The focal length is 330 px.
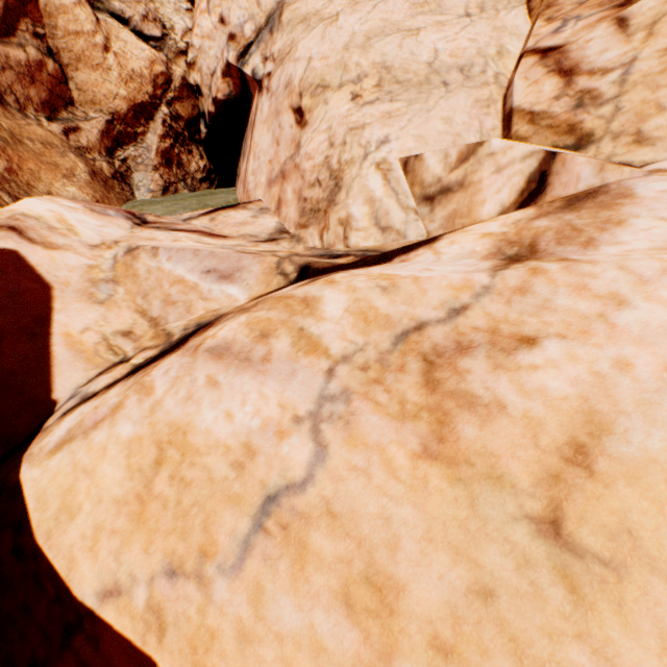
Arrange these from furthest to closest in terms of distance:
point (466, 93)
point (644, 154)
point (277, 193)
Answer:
1. point (277, 193)
2. point (466, 93)
3. point (644, 154)

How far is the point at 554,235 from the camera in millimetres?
3811

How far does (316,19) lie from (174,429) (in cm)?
1160

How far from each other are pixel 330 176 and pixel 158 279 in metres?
4.11

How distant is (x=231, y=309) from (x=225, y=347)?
1157 millimetres

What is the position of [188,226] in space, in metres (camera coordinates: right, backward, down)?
(-3.94, -9.04, -2.90)

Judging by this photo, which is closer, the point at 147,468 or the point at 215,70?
the point at 147,468

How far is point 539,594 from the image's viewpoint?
2.01m

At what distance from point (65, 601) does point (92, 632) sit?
1.19ft

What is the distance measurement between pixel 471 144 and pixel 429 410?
16.5 feet

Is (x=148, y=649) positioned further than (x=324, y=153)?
No

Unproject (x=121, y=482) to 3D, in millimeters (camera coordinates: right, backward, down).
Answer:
(-2002, -3148, 1402)

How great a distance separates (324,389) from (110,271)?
19.6ft

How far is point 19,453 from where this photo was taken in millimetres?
3715

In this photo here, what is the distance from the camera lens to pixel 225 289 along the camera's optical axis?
19.6 ft

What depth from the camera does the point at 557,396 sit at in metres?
2.53

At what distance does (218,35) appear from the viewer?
12.8 meters

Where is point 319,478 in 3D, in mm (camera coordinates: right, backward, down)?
(-116, -2758, 1202)

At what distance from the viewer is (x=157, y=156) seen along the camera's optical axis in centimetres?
1493

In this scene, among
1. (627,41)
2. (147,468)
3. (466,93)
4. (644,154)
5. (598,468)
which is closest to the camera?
(598,468)

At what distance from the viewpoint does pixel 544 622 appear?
195 centimetres

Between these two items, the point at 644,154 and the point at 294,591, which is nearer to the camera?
the point at 294,591

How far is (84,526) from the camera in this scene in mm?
2951
